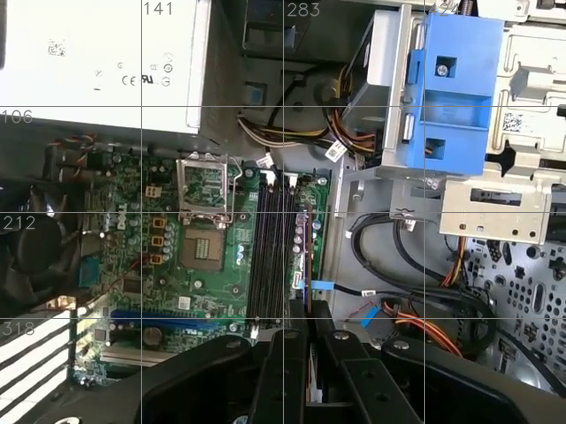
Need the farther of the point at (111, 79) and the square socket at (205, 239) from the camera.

The square socket at (205, 239)

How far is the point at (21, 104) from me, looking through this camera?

20.0 cm

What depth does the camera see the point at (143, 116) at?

19.9 cm

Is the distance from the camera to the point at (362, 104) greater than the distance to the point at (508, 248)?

No

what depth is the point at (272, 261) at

34.3 cm

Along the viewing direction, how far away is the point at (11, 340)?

27.7 cm

